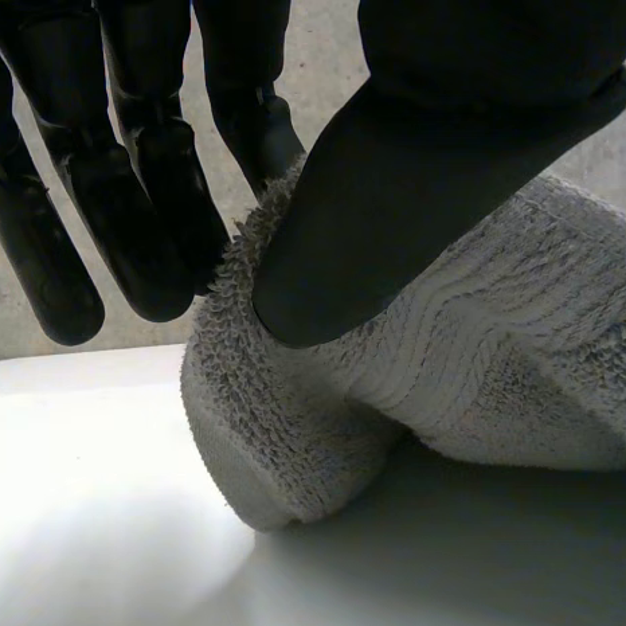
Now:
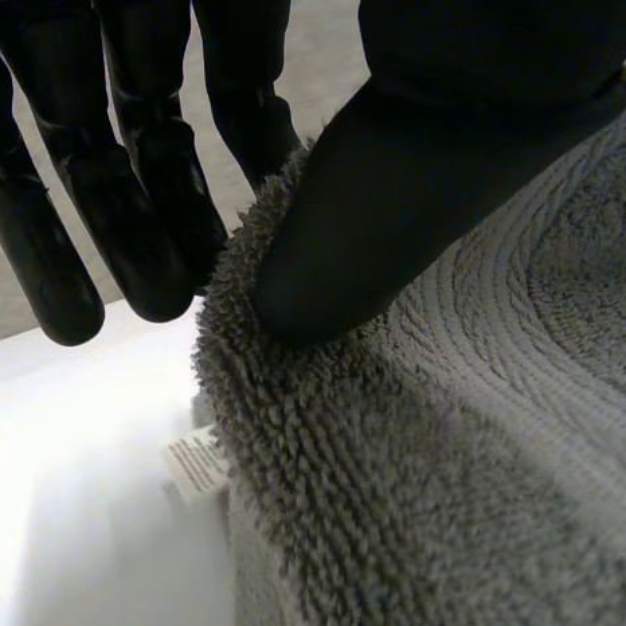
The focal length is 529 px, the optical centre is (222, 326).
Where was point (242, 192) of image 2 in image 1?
hidden
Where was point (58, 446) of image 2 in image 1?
[167, 449]
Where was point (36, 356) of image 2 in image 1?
[151, 371]
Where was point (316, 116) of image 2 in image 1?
hidden
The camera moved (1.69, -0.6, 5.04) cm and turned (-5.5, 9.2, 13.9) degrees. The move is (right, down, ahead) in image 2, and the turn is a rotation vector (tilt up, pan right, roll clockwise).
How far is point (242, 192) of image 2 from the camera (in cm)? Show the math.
Same point in image 1: hidden, so can't triangulate
Depth ≈ 61.7 cm
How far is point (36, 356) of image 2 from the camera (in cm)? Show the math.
Same point in image 1: (151, 371)
Lens distortion: small
Corrected for the turn = (151, 371) rotated by (5.5, -9.2, -13.9) degrees = (71, 348)
Disparity in x = 71 - 36 = 35 px
Pixels from centre = 71 - 222 = -151 px
Depth = (focal length * move right - pixels from centre * move ahead) / disparity = (529 * 1.69 - (-151) * 5.04) / 35 = (894.01 - (-761.04)) / 35 = 1655.05 / 35 = 47.3 cm
